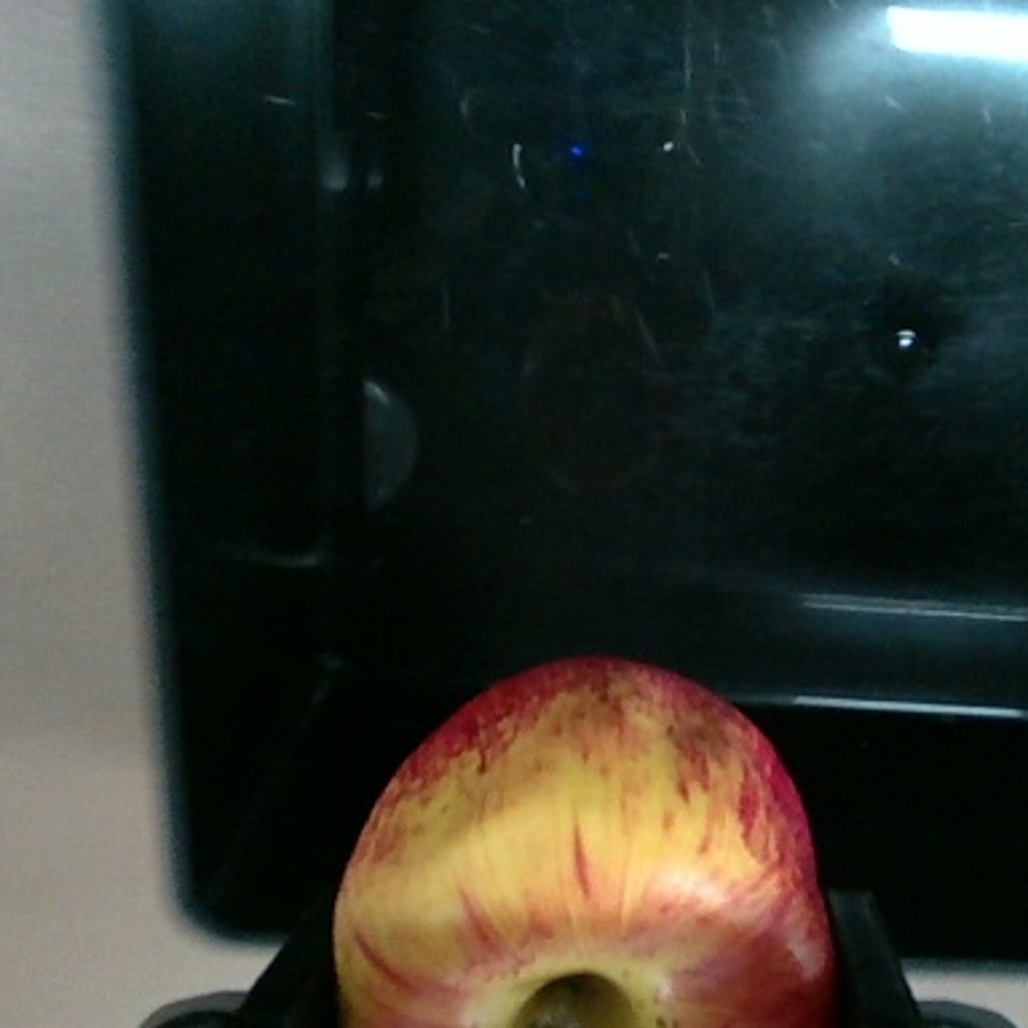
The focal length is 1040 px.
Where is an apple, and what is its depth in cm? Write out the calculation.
Location: (584, 935)
Opposite edges: (335, 930), (828, 930)
Size in the image = 828 − 335 = 493 px
Real size ≈ 6.3 cm
Depth = focal length × real size ÷ size in the image = 1040 × 6.3 ÷ 493 = 13.3 cm
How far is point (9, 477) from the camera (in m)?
0.276
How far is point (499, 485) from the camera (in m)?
0.283
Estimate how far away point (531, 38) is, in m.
0.240
